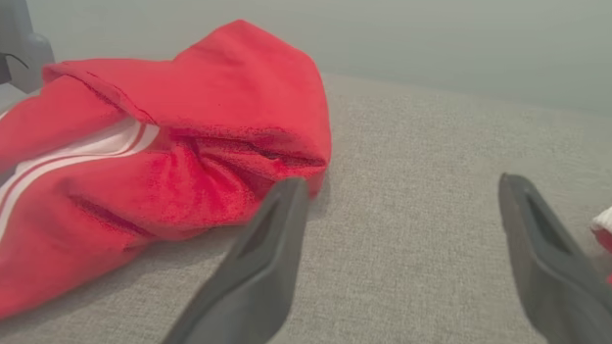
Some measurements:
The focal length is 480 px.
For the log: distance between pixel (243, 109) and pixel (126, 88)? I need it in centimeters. I get 6.0 cm.
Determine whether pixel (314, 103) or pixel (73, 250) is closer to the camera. Pixel (73, 250) is in front.
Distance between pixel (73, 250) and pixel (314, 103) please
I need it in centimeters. Roughly 13.6 cm.
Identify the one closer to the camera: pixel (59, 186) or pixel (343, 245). Closer: pixel (59, 186)
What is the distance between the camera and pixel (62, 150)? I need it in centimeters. I'd say 26.7 cm.
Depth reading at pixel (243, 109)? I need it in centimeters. About 26.2 cm.
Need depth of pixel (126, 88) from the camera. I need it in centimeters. Somewhere near 27.0 cm.
